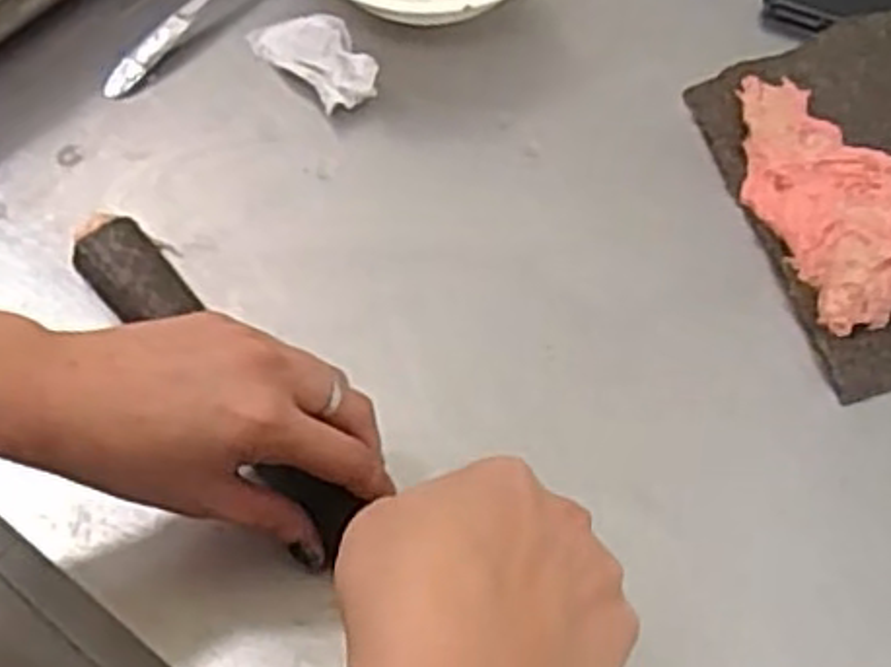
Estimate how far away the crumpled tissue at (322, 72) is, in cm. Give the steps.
Endpoints: (277, 23), (369, 101)
Real size ≈ 6.0 cm
Size in the image = √((369 − 277)² + (101 − 23)²) = 121 px
Focal length ≈ 1120 px
Distance from the camera = focal length × real size / size in the image = 1120 × 6.0 / 121 = 55.5 cm
